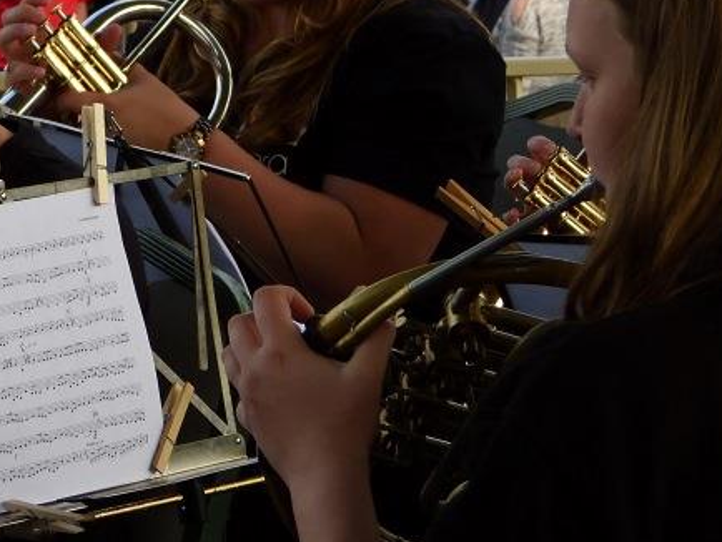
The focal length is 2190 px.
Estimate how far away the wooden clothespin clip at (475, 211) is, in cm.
276.0
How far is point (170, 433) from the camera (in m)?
2.291
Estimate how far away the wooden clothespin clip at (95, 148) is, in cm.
227.1
